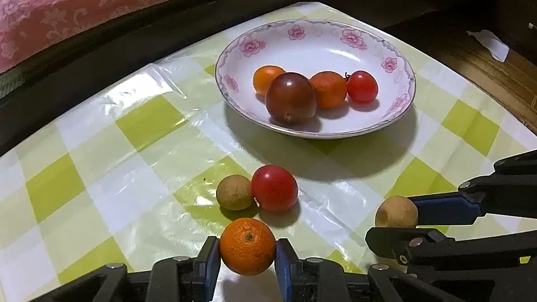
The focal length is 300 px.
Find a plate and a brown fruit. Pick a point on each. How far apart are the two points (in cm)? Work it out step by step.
Plate: at (400, 94), depth ≈ 23.7 cm
Brown fruit: at (233, 192), depth ≈ 20.0 cm
Difference in the image plane ≈ 16.7 cm
Depth difference = 23.7 - 20.0 = 3.7 cm
Straight-line distance = √(difference in the image plane² + depth difference²) = √(16.7² + 3.7²) = 17.1 cm
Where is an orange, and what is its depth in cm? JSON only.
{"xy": [247, 247], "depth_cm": 14.3}
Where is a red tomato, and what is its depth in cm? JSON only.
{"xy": [275, 187], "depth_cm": 19.2}
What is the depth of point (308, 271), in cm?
11.1
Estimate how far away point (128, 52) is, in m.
0.302
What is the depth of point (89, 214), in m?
0.217
